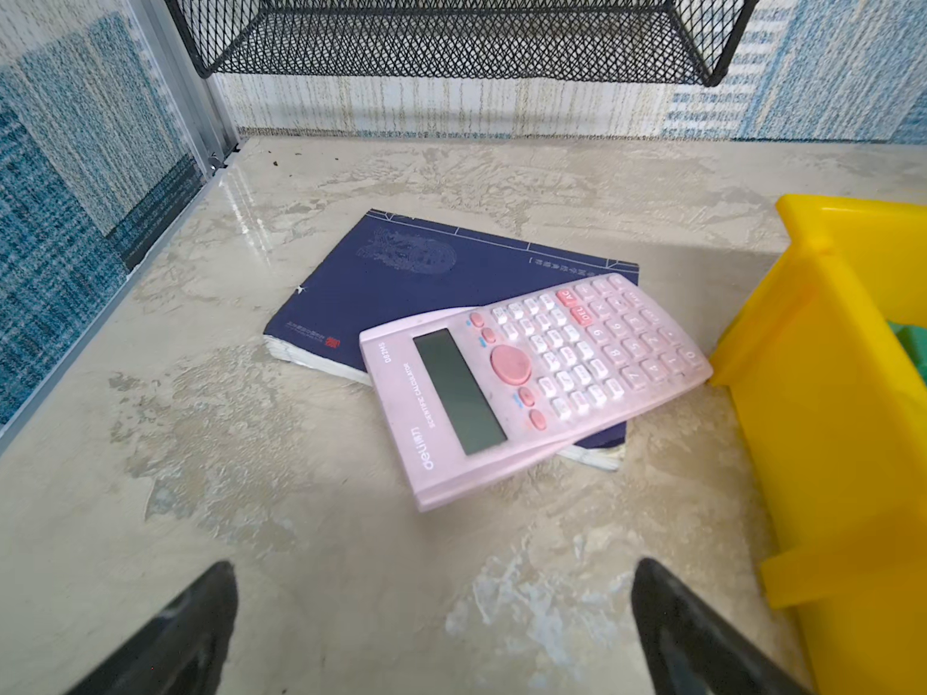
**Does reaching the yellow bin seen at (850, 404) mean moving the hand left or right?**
Right.

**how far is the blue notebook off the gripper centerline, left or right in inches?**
0.3 inches to the left.

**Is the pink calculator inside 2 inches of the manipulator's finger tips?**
No.

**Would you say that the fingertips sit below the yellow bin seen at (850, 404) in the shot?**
Yes.

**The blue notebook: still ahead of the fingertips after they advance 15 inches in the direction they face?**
No.

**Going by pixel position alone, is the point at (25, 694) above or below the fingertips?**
Below.

